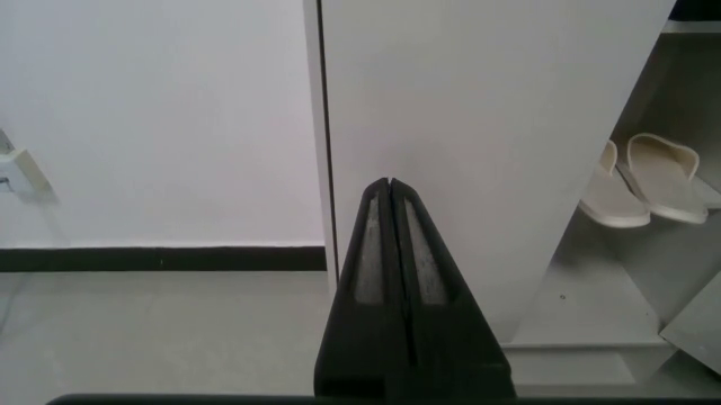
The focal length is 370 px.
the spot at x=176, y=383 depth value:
71.2 cm
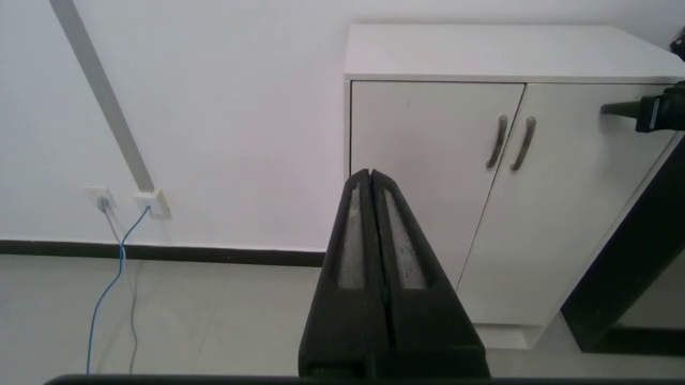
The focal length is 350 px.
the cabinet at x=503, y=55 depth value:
59.5 cm
